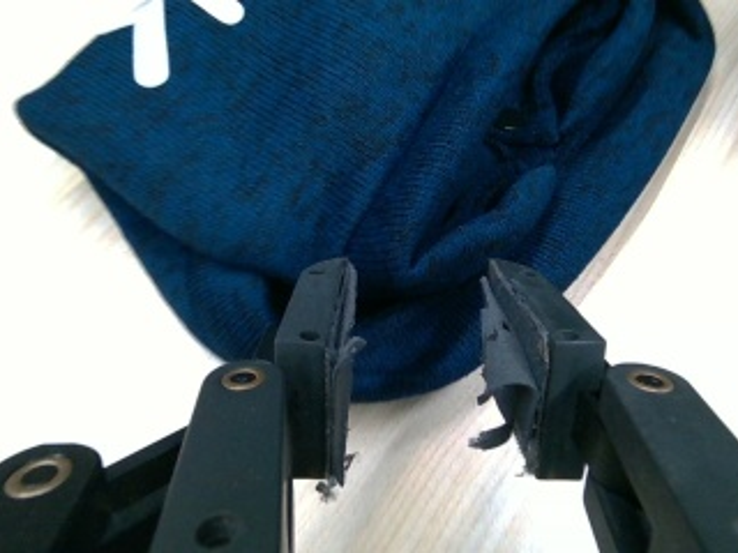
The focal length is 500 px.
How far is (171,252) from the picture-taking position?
0.161 meters

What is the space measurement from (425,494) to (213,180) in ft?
0.357

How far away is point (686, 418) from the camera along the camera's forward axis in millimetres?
62

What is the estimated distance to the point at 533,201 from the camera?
0.151 meters

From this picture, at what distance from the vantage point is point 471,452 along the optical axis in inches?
5.50

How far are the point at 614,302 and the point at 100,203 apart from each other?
0.183 m

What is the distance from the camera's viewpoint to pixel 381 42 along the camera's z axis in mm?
153

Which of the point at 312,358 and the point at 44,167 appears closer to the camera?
the point at 312,358

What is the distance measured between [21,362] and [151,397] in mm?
45

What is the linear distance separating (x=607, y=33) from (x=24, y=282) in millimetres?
217

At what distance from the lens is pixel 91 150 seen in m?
0.157

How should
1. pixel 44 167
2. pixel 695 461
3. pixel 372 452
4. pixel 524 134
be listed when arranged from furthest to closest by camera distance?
pixel 44 167 > pixel 524 134 > pixel 372 452 > pixel 695 461

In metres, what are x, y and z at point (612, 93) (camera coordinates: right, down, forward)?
(0.082, -0.062, 0.167)

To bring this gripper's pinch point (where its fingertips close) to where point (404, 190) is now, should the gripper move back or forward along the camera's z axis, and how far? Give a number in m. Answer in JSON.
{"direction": "forward", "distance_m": 0.032}

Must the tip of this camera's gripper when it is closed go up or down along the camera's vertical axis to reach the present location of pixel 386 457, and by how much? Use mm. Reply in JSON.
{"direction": "down", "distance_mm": 43}

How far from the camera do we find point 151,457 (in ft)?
0.219

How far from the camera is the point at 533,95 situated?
0.164m

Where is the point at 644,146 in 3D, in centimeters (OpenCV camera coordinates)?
(9.3, -4.4, 16.6)

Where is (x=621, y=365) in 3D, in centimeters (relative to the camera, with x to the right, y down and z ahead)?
(3.7, 1.3, 7.3)

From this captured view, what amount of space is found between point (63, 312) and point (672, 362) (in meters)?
0.193

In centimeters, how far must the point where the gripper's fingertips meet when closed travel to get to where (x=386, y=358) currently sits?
3.2

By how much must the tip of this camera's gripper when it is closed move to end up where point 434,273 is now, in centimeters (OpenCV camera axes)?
(0.8, -0.9, 3.0)

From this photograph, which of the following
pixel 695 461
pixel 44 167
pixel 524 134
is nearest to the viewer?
pixel 695 461

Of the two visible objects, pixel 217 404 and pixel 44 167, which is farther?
pixel 44 167

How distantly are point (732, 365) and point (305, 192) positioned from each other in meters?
0.138

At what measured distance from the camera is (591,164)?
0.163m
